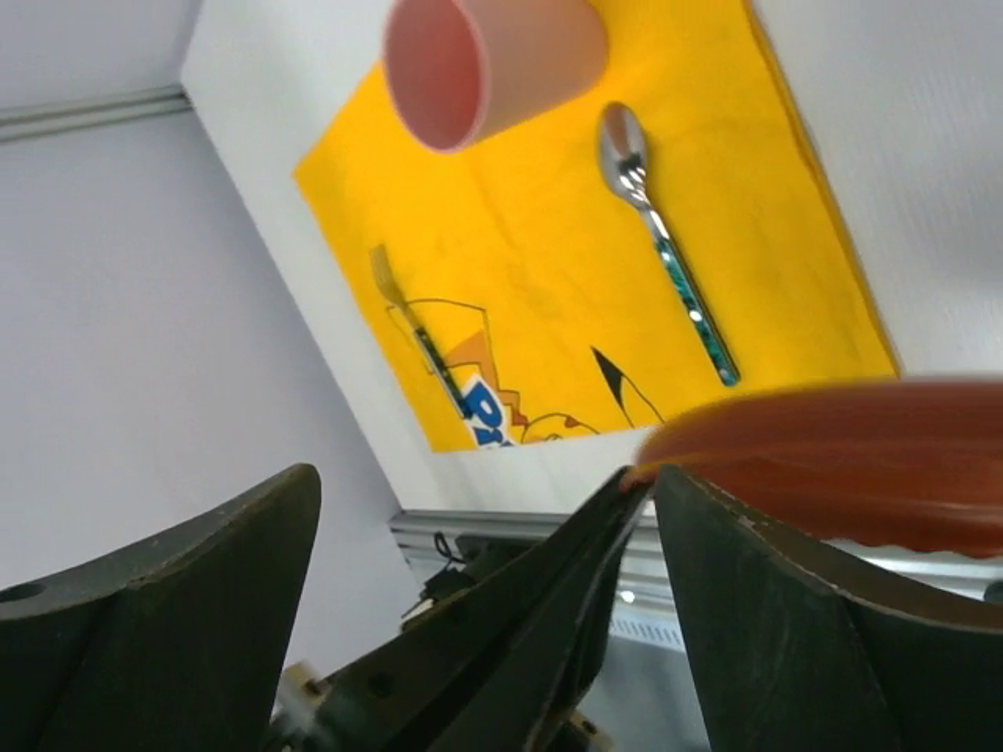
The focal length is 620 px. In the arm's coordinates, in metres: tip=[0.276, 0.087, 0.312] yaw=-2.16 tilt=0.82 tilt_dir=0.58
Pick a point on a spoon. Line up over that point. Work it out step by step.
Spoon: pixel (666, 251)
Spot straight below the gripper: (877, 207)
Gap right in the image ~ -0.116 m
Gap up in the image ~ -0.056 m
Image right, in the arm's axes = (cos(yaw), sin(yaw)) = (cos(-2.16), sin(-2.16)) = (-0.556, -0.831)
Image up, in the arm's axes = (-sin(yaw), cos(yaw)) = (0.831, -0.556)
Move = gap right * image right + gap up * image up = -0.116 * (-0.556, -0.831) + (-0.056) * (0.831, -0.556) = (0.018, 0.128) m
Target = tip + move = (0.276, 0.087) + (0.018, 0.128) = (0.294, 0.215) m
Distance to move = sqrt(0.018**2 + 0.128**2) = 0.129 m
Lined up before the move (within 0.02 m)? 0.129 >= 0.02, so no
